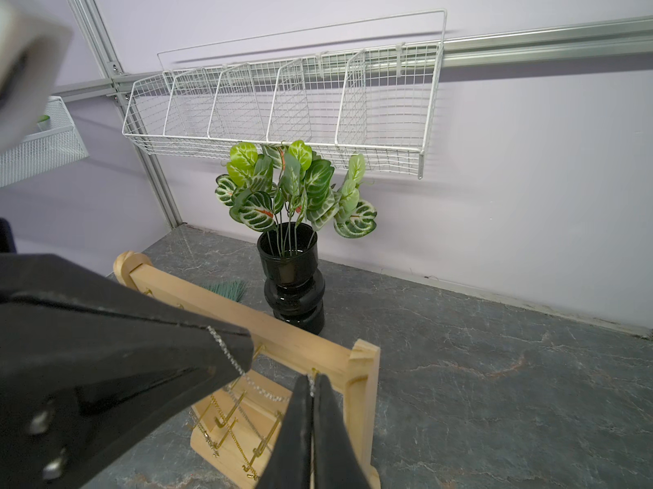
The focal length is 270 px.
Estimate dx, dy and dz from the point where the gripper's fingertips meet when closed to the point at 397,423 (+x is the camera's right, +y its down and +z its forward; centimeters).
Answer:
(10.1, 17.8, 28.8)

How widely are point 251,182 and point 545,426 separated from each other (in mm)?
481

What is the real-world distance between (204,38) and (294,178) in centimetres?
36.5

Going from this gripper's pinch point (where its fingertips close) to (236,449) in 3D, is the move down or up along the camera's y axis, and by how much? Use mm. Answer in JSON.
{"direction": "down", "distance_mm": 195}

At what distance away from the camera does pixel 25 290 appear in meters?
0.07

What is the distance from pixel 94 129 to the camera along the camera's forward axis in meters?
0.62

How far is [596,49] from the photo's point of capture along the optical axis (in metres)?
0.32

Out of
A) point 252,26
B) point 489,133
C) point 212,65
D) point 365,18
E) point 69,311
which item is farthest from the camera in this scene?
point 212,65

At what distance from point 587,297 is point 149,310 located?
25.21 inches

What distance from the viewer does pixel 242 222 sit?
35.9 cm

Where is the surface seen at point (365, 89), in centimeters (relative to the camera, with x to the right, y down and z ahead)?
(6.0, -23.1, 43.7)

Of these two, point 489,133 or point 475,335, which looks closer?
point 489,133

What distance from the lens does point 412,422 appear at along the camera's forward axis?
386mm

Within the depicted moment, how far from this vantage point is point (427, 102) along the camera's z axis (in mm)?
425

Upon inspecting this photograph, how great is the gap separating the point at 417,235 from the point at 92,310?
543mm

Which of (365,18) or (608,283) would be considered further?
(608,283)

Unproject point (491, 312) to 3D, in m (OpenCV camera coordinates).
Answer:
(0.295, 0.114, 0.518)

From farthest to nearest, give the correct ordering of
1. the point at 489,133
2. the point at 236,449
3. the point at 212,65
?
the point at 212,65 → the point at 489,133 → the point at 236,449

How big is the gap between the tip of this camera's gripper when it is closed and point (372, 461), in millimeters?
333

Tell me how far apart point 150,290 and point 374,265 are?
0.48 m

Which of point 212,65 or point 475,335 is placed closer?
point 475,335

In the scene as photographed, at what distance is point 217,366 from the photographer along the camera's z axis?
9.8cm

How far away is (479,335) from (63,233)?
88.9cm

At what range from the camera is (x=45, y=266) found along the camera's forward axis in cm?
7.9

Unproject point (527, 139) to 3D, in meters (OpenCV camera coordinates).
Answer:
(0.287, -0.142, 0.411)

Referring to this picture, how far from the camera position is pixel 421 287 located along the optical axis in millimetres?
576

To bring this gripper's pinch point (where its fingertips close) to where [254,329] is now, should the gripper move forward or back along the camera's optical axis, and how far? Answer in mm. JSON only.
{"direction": "forward", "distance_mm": 76}
